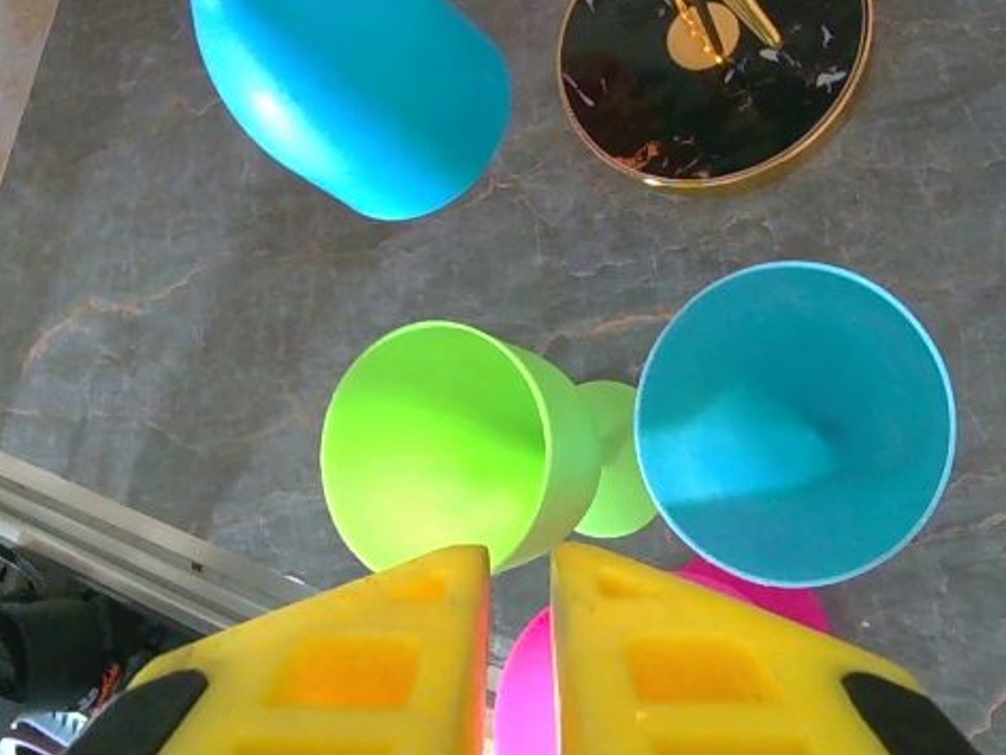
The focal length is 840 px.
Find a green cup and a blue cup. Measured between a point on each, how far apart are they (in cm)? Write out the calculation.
Green cup: at (461, 438), depth ≈ 33.4 cm
Blue cup: at (793, 414), depth ≈ 31.5 cm
Offset in the image plane ≈ 12.8 cm
Depth offset = 33.4 - 31.5 = 1.9 cm
Distance = sqrt(offset in the image plane^2 + depth offset^2) = sqrt(12.8^2 + 1.9^2) = 12.9 cm
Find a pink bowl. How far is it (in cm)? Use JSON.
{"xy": [527, 702], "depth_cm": 23.0}
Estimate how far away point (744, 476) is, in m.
0.290
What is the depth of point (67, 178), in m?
0.626
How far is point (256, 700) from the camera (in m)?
0.061
